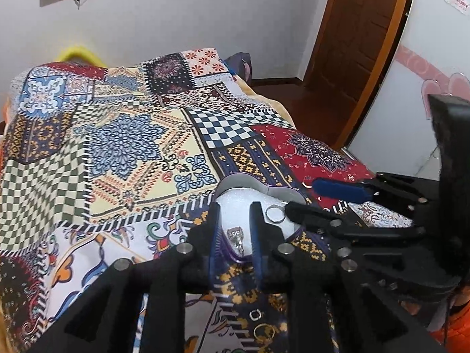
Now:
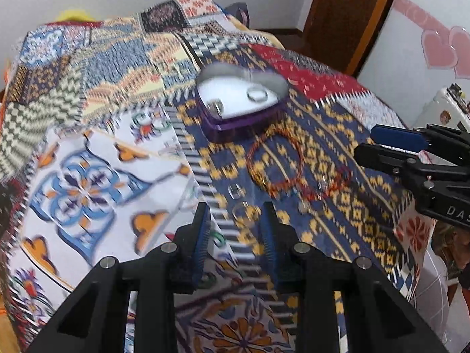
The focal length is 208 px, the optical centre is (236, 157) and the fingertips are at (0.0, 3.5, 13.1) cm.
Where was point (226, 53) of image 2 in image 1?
[239, 145]
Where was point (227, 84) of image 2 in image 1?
[244, 199]
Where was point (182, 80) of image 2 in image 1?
[196, 183]
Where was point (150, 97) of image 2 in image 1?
[164, 204]
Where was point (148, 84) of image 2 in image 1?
[159, 184]
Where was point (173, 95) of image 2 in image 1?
[187, 203]
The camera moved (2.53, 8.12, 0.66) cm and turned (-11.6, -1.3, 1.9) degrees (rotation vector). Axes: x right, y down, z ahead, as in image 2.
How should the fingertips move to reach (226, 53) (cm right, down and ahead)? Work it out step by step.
Same point in image 1: (239, 145)
Lens distortion: too large to triangulate
Depth by eye ≈ 29.3 cm
Right of the camera ≈ -1.6 cm
Down from the camera ≈ -16.1 cm
Offset = (right, down, depth) − fingertips = (-1.6, -16.1, 29.3) − (0.0, 3.5, 13.1) = (-1.6, -19.6, 16.2) cm
Would closing now pinch that exact spot? no
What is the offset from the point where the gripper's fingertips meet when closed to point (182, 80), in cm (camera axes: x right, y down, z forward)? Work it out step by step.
Same point in image 1: (196, 183)
Lens distortion: too large to triangulate
Depth by eye ≈ 24.8 cm
Right of the camera ≈ -6.9 cm
Down from the camera ≈ -9.9 cm
Offset = (right, down, depth) − fingertips = (-6.9, -9.9, 24.8) − (0.0, 3.5, 13.1) = (-6.9, -13.4, 11.7) cm
Would closing now pinch that exact spot? no
